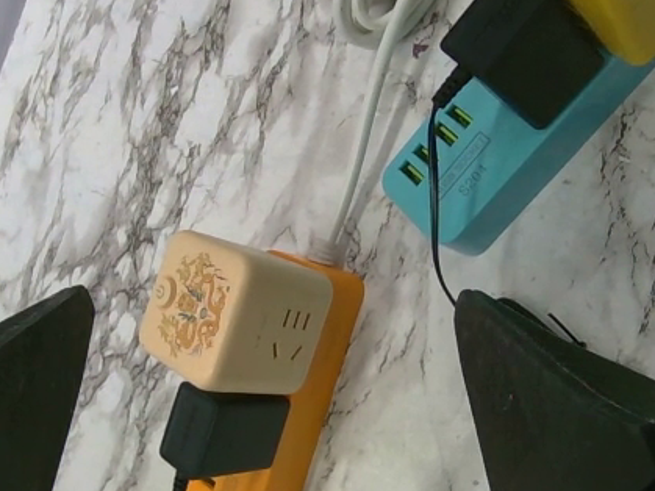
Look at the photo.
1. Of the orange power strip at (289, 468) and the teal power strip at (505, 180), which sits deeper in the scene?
The orange power strip.
